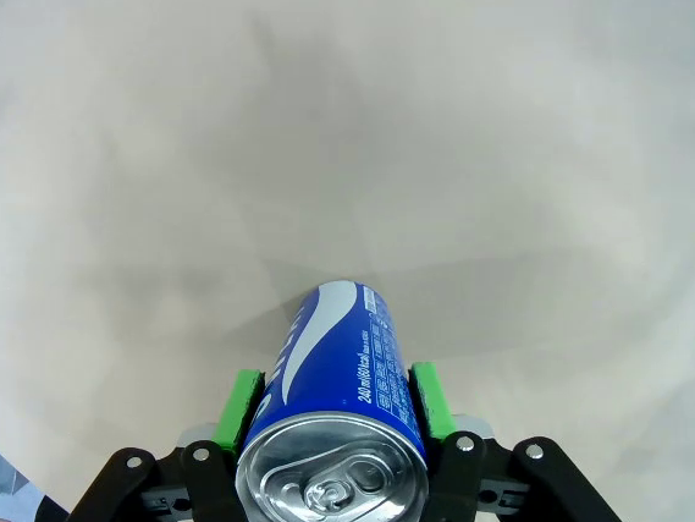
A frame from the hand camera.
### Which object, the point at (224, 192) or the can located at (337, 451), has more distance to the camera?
the point at (224, 192)

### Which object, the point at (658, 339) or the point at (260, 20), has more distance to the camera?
the point at (658, 339)

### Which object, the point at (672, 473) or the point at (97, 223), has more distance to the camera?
the point at (672, 473)

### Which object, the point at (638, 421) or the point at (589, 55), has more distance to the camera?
the point at (638, 421)

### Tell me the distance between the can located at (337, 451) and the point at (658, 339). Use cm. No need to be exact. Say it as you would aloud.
twenty-five centimetres

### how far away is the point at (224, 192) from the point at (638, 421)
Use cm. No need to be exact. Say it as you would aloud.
thirty-one centimetres

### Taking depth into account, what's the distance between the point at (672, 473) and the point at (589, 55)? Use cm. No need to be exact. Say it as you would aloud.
thirty-three centimetres

